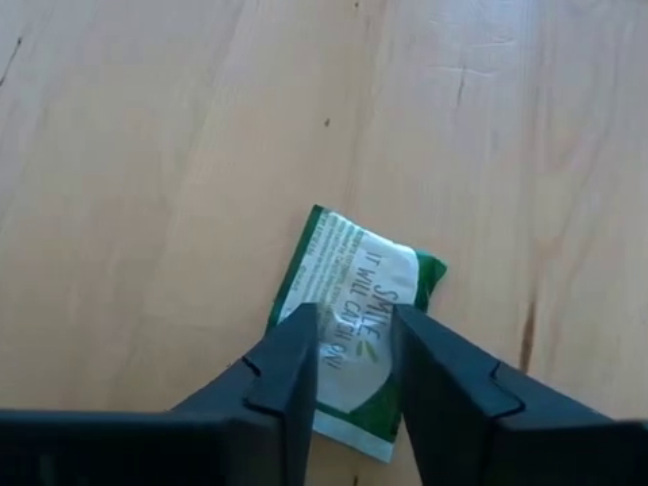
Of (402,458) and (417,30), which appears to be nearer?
(402,458)

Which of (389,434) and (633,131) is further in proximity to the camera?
(633,131)

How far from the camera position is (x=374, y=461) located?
90 millimetres

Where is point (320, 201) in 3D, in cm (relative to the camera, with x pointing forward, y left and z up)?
(11.1, 0.1, 1.0)

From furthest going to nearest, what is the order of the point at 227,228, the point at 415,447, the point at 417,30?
the point at 417,30, the point at 227,228, the point at 415,447

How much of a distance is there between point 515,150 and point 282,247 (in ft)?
0.217

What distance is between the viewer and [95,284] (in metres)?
0.097

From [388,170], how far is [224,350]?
0.060 meters

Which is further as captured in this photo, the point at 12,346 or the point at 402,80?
the point at 402,80

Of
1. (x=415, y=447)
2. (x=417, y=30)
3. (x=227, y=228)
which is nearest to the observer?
(x=415, y=447)

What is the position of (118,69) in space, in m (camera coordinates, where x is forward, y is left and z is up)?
(0.119, 0.058, 0.049)

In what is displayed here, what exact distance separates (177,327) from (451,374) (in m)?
0.058

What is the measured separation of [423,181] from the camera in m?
0.114

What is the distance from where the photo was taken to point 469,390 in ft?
0.215

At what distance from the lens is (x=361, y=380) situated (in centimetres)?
9.1

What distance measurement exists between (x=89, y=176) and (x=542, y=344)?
0.118m

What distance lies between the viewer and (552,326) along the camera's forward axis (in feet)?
0.343

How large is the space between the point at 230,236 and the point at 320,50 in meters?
0.060

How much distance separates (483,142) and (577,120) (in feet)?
0.088

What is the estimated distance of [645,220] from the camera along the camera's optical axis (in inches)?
4.47

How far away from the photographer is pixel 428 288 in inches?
3.91

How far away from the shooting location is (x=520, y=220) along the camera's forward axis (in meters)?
0.112

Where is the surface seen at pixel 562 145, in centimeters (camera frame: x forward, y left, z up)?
(11.9, -6.3, 2.6)
